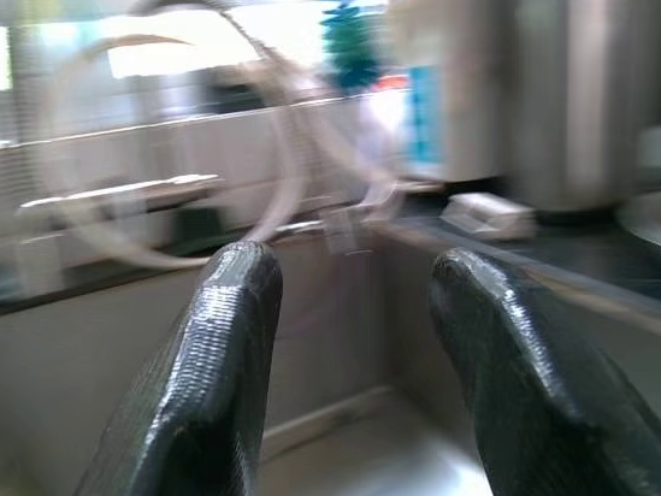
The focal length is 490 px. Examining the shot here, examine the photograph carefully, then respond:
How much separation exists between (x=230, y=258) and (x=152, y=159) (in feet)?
1.30

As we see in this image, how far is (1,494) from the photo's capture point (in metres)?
0.39

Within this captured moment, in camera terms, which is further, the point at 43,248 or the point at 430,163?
the point at 430,163

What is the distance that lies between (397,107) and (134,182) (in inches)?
11.54

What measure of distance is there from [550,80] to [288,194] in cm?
26.6

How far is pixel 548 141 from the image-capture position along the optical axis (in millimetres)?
396

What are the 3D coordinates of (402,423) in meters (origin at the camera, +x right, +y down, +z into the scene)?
(0.079, 0.191, 0.528)

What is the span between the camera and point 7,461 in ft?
1.39

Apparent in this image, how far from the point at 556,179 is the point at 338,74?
20.2 cm

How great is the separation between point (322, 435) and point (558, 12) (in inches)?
18.21

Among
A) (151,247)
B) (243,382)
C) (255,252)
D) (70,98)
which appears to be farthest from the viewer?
(151,247)

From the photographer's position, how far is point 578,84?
1.230 ft

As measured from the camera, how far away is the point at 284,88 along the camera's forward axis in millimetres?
435

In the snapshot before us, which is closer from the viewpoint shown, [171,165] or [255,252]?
[255,252]

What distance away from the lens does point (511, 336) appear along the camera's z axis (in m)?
0.07

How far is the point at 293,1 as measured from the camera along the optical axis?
542 mm

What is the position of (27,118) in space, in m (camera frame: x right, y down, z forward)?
(-0.259, -0.110, 0.399)

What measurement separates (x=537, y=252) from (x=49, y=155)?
401mm

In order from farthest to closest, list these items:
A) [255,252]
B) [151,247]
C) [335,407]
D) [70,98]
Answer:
[335,407] → [151,247] → [70,98] → [255,252]

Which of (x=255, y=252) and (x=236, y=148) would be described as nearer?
(x=255, y=252)

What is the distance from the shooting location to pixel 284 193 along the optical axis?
50.7cm

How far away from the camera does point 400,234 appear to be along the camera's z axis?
0.46 metres

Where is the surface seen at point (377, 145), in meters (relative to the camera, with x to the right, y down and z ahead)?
(0.052, -0.116, 0.534)
